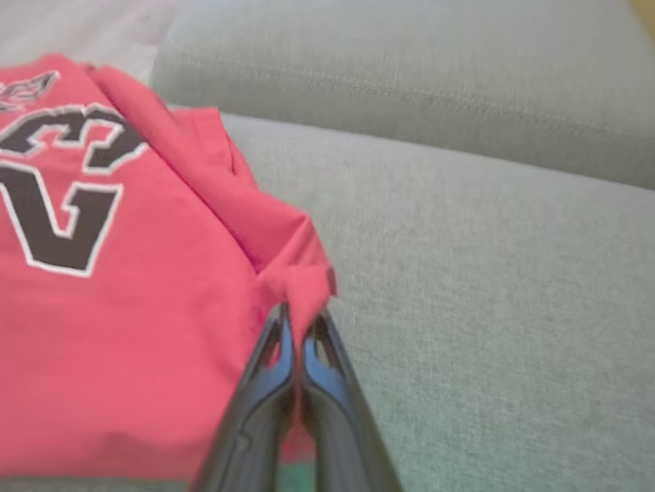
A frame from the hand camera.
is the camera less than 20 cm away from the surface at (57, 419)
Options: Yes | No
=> Yes
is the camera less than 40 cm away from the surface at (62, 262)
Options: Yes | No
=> Yes
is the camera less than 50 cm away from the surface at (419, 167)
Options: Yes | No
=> Yes
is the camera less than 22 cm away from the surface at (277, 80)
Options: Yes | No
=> No
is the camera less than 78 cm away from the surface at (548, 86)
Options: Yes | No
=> Yes
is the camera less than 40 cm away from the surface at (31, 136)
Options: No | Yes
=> Yes
